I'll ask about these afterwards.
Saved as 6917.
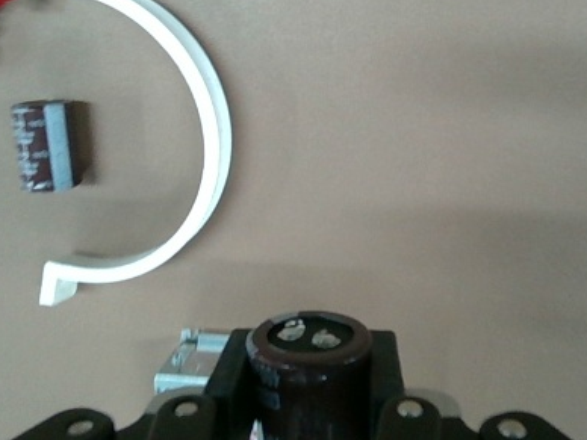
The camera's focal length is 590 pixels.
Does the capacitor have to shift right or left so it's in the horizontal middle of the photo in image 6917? right
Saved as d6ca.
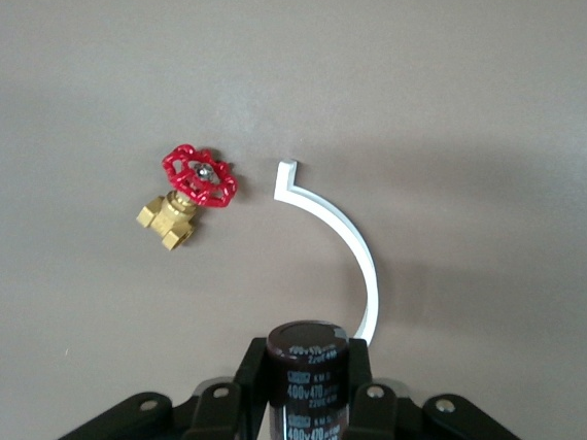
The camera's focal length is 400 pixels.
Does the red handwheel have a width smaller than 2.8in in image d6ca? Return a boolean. true
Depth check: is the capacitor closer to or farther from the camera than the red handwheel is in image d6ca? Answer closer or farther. closer
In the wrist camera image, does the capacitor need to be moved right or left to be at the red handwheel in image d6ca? left
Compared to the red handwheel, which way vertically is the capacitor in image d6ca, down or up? down
